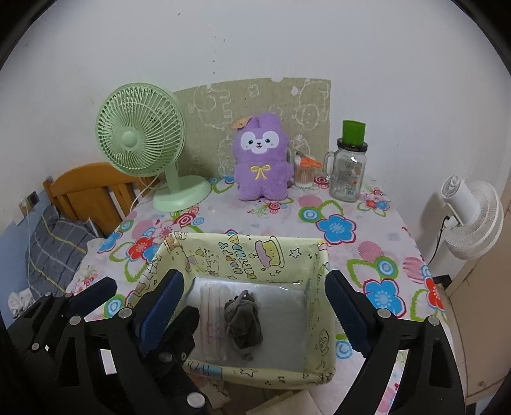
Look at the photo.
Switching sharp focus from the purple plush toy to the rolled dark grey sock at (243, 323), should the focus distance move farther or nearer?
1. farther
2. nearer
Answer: 2. nearer
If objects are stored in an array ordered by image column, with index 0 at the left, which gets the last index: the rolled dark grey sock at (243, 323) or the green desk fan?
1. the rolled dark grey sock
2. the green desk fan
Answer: 1. the rolled dark grey sock
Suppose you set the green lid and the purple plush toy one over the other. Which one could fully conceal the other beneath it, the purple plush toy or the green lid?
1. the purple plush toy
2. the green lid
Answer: 1. the purple plush toy
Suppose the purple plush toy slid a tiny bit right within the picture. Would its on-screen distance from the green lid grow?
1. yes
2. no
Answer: 2. no
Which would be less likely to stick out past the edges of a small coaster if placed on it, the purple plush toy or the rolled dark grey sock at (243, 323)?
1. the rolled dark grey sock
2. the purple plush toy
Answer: 1. the rolled dark grey sock
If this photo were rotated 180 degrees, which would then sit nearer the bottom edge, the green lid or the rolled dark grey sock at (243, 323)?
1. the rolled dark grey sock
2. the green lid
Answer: 2. the green lid
